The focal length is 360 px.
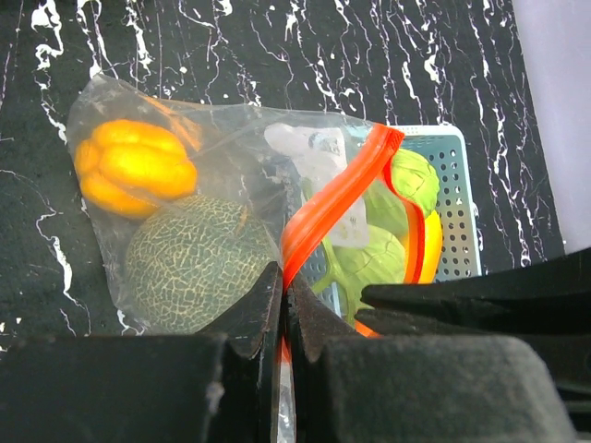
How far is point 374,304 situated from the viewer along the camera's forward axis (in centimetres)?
21.8

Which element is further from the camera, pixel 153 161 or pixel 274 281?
pixel 153 161

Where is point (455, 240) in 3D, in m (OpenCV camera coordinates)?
(0.208, 0.020, 0.449)

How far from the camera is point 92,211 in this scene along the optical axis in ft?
1.04

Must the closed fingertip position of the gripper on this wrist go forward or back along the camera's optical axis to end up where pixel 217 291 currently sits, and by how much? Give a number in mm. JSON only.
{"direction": "forward", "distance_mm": 90}

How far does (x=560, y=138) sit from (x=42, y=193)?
0.80m

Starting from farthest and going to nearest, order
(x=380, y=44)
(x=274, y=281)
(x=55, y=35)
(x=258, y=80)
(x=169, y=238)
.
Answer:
(x=380, y=44) > (x=258, y=80) > (x=55, y=35) > (x=169, y=238) > (x=274, y=281)

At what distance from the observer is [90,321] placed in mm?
321

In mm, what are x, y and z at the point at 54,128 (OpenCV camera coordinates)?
(-206, -84, 314)

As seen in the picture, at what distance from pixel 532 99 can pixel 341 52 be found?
0.41 m

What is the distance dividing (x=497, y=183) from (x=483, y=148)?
2.48 inches

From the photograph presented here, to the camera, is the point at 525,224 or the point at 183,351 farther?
the point at 525,224

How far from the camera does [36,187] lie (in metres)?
0.31

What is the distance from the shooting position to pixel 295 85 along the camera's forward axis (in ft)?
1.39

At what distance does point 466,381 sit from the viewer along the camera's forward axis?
0.03 metres

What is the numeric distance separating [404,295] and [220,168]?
0.19 metres

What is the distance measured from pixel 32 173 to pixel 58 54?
108 mm

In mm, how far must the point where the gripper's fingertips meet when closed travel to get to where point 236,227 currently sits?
115

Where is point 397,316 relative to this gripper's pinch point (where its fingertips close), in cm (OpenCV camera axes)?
(6.4, 3.4, 5.8)

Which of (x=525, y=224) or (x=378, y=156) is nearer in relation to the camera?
(x=378, y=156)

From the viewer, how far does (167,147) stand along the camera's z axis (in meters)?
0.28

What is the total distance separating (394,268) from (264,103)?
226 mm

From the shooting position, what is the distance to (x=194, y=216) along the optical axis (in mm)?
259

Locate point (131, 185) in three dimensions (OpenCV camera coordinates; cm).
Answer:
(-11.5, -2.9, 26.5)

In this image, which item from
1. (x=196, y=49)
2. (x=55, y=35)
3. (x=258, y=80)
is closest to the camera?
(x=55, y=35)

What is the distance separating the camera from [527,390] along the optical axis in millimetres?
30

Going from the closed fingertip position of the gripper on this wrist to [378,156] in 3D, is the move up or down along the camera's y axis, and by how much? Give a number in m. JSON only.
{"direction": "up", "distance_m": 0.044}
